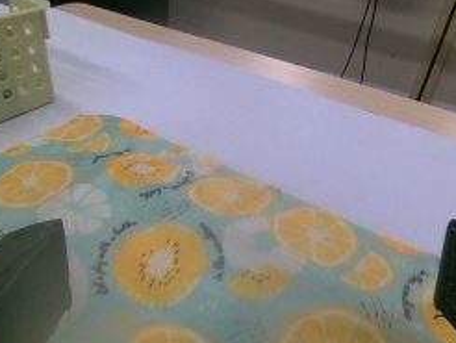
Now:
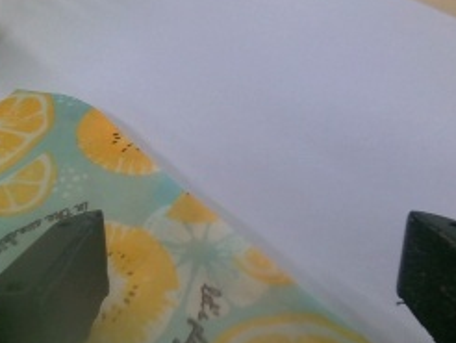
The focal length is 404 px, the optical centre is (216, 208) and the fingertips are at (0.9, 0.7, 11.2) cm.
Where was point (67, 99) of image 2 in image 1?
[110, 116]
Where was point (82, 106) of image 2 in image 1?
[118, 118]
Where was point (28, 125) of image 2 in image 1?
[92, 126]
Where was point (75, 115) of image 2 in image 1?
[116, 121]
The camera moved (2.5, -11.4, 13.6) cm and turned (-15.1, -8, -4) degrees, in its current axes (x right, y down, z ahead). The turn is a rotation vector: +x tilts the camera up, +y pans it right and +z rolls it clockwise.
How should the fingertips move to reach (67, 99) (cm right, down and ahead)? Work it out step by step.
Same point in image 1: (110, 116)
Lens distortion: small
Without the rotation = (110, 116) rotated by (15.1, 8, 4) degrees = (172, -8)
Shift in y = -8 - 99 = -107 px
Pixels from centre = -8 - 208 = -216 px
Depth = (focal length * move down - pixels from centre * move ahead) / shift = (404 * (-11.4) - (-216) * 13.6) / (-107) = (-4605.6 - (-2937.6)) / (-107) = -1668 / (-107) = 15.6 cm
Right of the camera = (x - centre x) * depth / focal length = (67 - 216) * 15.6 / 404 = -5.8 cm
Down from the camera = (y - centre y) * depth / focal length = (99 - 208) * 15.6 / 404 = -4.2 cm
Offset = (right, down, depth) - fingertips = (-5.8, -4.2, 15.6) - (0.9, 0.7, 11.2) = (-6.7, -4.9, 4.4) cm
If I closed now, would that point be between the fingertips? no
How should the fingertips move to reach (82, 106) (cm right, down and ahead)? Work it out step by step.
Same point in image 1: (118, 118)
Lens distortion: small
Without the rotation = (118, 118) rotated by (15.1, 8, 4) degrees = (180, -5)
Shift in y = -5 - 106 = -111 px
Pixels from centre = -5 - 208 = -213 px
Depth = (focal length * move down - pixels from centre * move ahead) / shift = (404 * (-11.4) - (-213) * 13.6) / (-111) = (-4605.6 - (-2896.8)) / (-111) = -1708.8 / (-111) = 15.4 cm
Right of the camera = (x - centre x) * depth / focal length = (82 - 216) * 15.4 / 404 = -5.1 cm
Down from the camera = (y - centre y) * depth / focal length = (106 - 208) * 15.4 / 404 = -3.9 cm
Offset = (right, down, depth) - fingertips = (-5.1, -3.9, 15.4) - (0.9, 0.7, 11.2) = (-6.0, -4.6, 4.2) cm
If I closed now, would that point be between the fingertips? no
